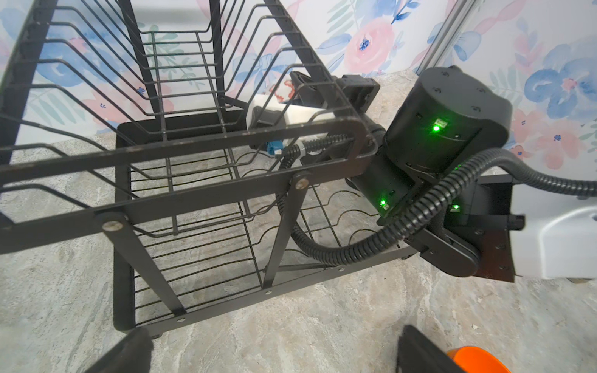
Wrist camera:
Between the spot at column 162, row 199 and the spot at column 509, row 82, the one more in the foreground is the spot at column 162, row 199.
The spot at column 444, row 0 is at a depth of 64.2 cm.
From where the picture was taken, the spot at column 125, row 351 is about 7.2 cm away.
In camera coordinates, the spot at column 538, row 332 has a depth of 39.8 cm.
